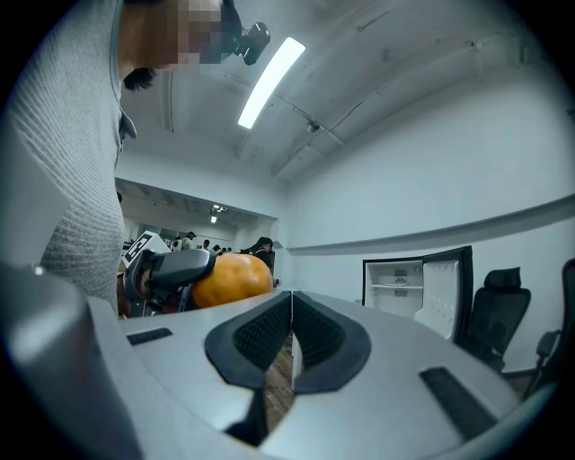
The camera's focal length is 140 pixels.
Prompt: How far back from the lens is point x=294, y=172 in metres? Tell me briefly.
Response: Looks like 2.91 m.

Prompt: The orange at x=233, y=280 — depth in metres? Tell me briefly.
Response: 0.11 m, roughly.

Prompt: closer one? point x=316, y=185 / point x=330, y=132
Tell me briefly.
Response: Point x=330, y=132, I think.

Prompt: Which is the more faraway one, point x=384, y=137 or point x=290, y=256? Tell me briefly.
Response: I think point x=290, y=256.

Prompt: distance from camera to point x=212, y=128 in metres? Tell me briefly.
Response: Depth: 2.06 m.

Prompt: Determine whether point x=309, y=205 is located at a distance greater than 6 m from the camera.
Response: No.

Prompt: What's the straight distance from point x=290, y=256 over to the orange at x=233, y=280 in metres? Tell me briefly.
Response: About 2.75 m.

